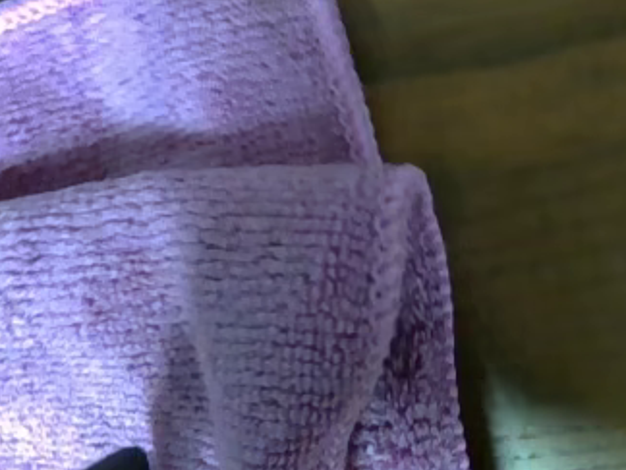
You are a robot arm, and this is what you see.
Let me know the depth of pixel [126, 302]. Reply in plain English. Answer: The camera is separated from pixel [126, 302] by 9.4 centimeters.
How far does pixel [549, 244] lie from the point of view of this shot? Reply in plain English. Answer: The distance from the camera to pixel [549, 244] is 9.9 centimeters.
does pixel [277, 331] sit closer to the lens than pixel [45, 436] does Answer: yes
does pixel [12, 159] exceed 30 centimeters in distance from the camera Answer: no
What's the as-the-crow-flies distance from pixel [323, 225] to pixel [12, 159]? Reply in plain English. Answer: The distance separating pixel [323, 225] and pixel [12, 159] is roughly 6.6 centimeters.
